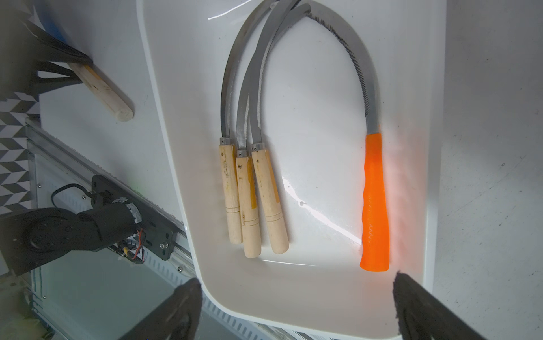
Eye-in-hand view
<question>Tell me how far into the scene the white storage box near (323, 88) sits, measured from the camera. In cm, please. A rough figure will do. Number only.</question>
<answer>20</answer>
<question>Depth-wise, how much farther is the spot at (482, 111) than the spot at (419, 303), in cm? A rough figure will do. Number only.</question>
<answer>10</answer>
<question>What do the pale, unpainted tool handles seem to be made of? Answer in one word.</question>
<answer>Wood</answer>
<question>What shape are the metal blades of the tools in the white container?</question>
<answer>Curved, like a hook</answer>
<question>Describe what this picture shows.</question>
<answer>A white plastic tray holds four sickles with curved blades, three with pale wooden handles and one with an orange handle, with robotic equipment visible to the left.</answer>
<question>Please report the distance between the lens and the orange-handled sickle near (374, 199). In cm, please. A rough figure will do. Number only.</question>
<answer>20</answer>
